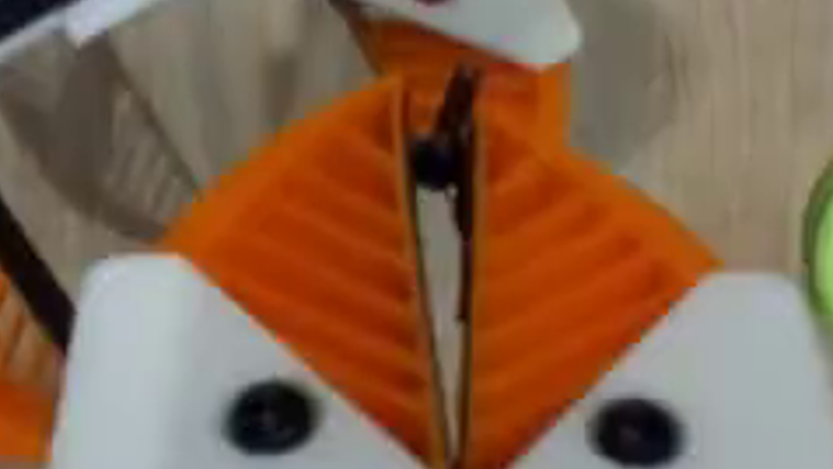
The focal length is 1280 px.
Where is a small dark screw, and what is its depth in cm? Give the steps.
Pixel: (271, 407)
Edge pixels: (225, 418), (316, 418)
Apparent span = 316 − 225 = 91 px
True span ≈ 1.0 cm
Depth = focal length × true span / apparent span = 1280 × 1.0 / 91 = 14.1 cm
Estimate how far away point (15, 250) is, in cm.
28.2
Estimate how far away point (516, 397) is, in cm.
14.6
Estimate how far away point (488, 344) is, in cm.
15.4
